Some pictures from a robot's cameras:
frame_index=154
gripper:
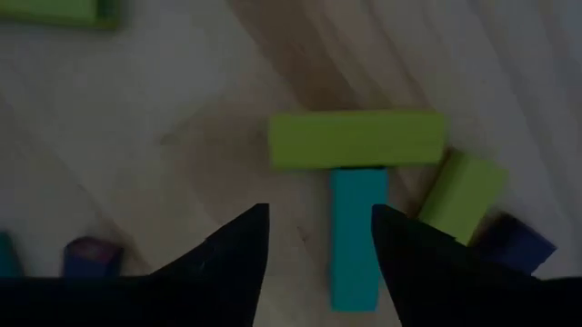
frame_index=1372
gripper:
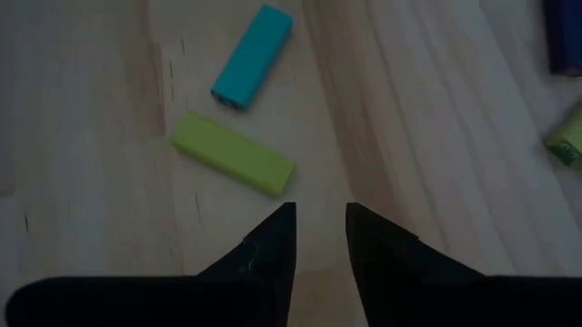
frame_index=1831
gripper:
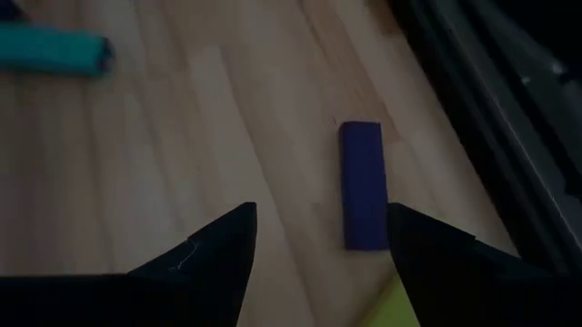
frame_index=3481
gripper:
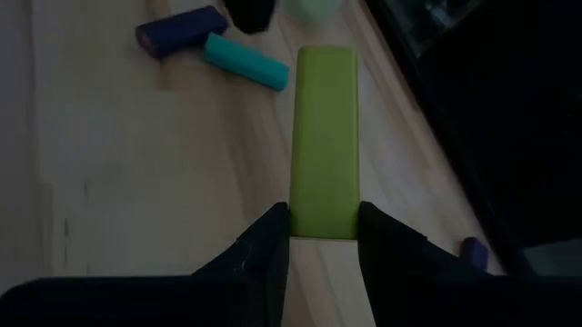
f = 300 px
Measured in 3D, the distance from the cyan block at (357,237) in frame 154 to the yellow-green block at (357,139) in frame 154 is 5 centimetres.
